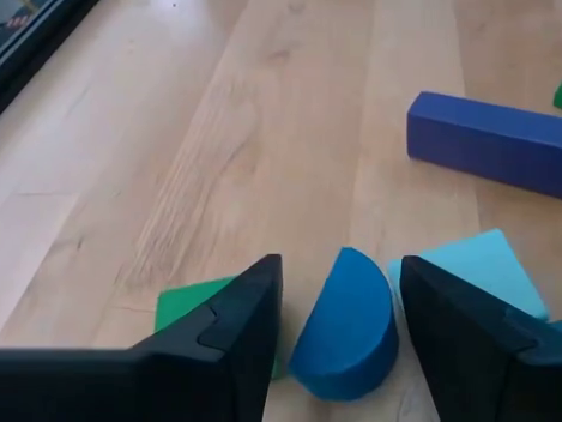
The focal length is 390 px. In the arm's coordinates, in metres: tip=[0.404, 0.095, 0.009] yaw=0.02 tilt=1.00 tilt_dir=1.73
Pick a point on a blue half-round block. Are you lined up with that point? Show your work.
Blue half-round block: pixel (342, 326)
Where the gripper would land, going straight down: (344, 277)
Error right in the picture: about -0.001 m
Error up in the picture: about -0.015 m
Picture right, in the arm's axes = (cos(yaw), sin(yaw)) = (cos(0.02), sin(0.02)) = (1.000, 0.020)
Picture up, in the arm's axes = (-sin(yaw), cos(yaw)) = (-0.020, 1.000)
Move = error right * picture right + error up * picture up = -0.001 * (1.000, 0.020) + (-0.015) * (-0.020, 1.000) = (-0.001, -0.015) m
Target = tip + move = (0.404, 0.095) + (-0.001, -0.015) = (0.403, 0.080) m
Length of the move = sqrt((-0.001)^2 + (-0.015)^2) = 0.015 m
Lined up (within 0.02 m)? 0.015 < 0.02, so yes
